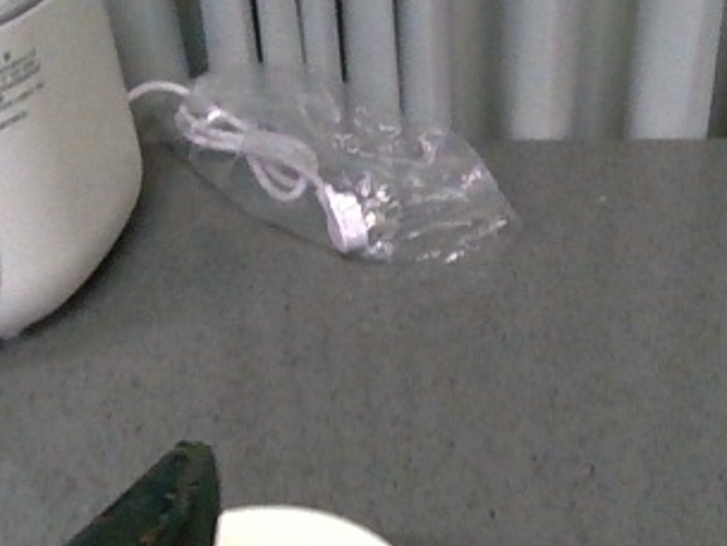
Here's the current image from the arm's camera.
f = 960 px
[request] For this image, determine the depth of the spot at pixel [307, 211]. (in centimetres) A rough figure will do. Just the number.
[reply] 59
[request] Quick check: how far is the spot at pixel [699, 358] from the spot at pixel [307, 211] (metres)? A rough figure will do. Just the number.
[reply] 0.25
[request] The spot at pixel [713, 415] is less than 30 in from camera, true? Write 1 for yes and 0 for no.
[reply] 1
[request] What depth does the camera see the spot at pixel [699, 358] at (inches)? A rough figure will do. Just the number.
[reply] 18
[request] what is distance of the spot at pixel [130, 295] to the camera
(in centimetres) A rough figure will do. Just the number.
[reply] 53
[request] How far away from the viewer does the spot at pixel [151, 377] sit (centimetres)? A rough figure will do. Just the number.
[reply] 47
